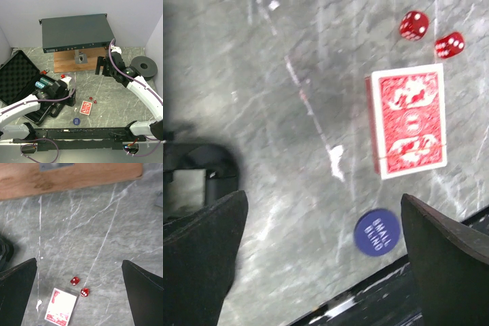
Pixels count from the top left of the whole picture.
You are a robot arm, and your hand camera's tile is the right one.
### Say whether the arm needs to shift left or right to align with the disc near <376, 232>.
right

### Say whether the arm needs to shift left or right to align with the case handle near <193, 159>.
left

### How far ahead, along the approach direction, is the disc near <376, 232> from the gripper fingers?
about 0.047 meters

### how much further forward from the fingertips to the case handle near <193, 159>
about 0.047 meters

